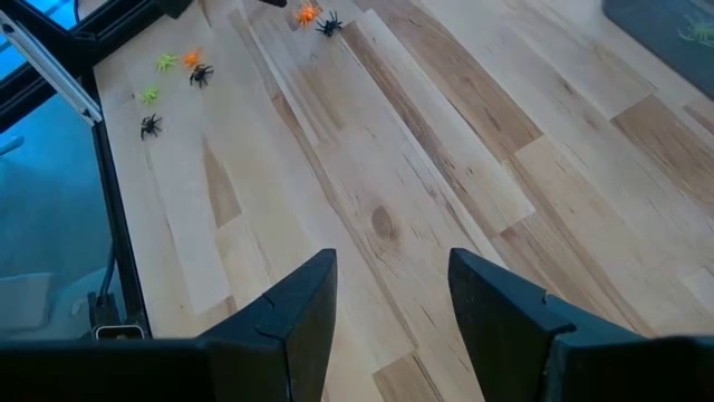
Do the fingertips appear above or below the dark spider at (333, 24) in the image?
below
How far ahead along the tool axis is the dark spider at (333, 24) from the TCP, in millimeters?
355 millimeters
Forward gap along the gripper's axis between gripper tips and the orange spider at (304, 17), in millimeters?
377 millimeters
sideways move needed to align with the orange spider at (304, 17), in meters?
0.081 meters to the left
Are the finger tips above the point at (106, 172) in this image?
no
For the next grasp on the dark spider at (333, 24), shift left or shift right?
left
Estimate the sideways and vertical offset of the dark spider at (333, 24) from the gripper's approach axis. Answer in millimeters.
46 millimeters to the left, then 100 millimeters up
